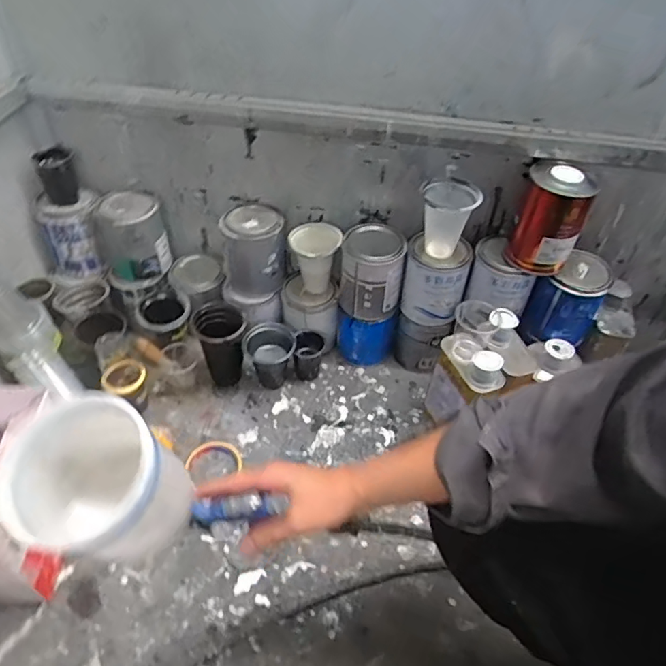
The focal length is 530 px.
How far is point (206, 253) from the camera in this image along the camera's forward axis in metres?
1.079

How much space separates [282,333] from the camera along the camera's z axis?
0.982m

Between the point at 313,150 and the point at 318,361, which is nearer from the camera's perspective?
the point at 313,150

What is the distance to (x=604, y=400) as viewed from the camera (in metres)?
0.408

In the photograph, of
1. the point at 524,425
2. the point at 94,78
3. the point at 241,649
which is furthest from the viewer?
the point at 94,78

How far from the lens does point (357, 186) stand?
2.988ft

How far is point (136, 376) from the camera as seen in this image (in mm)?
935

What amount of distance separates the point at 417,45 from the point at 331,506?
610 millimetres

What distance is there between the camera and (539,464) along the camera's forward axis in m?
0.441

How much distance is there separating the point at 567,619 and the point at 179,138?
85.3 centimetres

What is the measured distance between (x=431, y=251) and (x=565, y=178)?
22.4 centimetres

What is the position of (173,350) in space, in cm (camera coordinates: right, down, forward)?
(-29.1, 3.2, 97.6)

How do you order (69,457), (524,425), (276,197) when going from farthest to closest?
(276,197), (524,425), (69,457)

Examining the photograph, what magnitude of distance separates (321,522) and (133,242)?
0.653 metres

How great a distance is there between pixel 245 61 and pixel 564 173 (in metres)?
0.512

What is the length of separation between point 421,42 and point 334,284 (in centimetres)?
45.4

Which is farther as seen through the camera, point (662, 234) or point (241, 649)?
point (662, 234)

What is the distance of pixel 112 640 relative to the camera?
0.717 metres

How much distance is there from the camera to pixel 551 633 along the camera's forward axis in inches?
18.71

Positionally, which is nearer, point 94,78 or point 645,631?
point 645,631

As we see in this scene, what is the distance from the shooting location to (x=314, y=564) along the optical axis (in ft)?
2.584

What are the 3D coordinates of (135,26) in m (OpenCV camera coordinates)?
(-0.292, -0.453, 0.789)

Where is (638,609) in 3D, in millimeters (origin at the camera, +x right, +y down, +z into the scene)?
(267, 242, 466)
